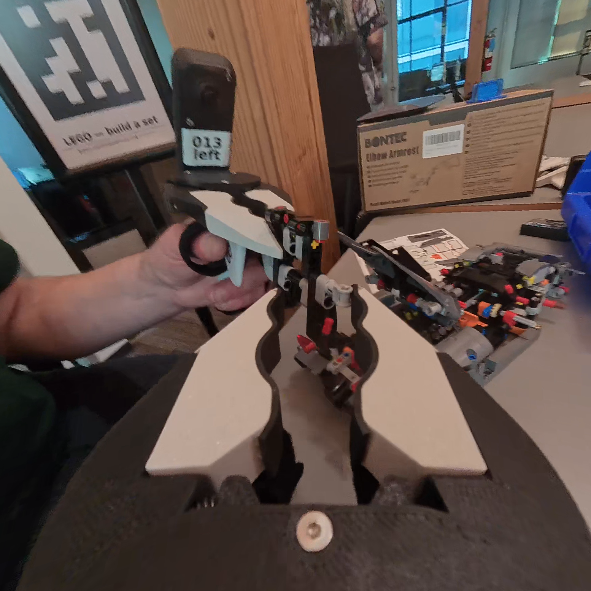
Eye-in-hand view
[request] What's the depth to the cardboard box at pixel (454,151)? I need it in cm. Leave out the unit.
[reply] 50.1
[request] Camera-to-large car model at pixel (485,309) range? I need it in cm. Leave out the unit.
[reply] 25.9
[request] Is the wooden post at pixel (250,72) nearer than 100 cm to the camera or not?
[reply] yes
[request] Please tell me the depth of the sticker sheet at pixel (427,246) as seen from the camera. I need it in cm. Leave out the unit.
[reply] 44.1
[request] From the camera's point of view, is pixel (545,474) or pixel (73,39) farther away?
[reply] pixel (73,39)
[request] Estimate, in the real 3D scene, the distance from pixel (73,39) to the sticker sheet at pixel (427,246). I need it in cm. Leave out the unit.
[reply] 62.7
